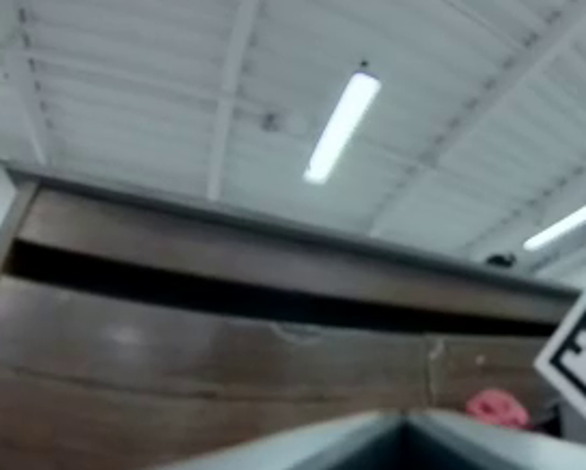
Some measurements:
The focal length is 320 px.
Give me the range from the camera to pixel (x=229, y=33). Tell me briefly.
Depth: 219 cm.
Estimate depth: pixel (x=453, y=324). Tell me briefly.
About 33 cm from the camera.
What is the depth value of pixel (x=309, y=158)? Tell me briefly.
I'd say 317 cm.
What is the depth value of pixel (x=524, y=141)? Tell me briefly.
247 cm or so.
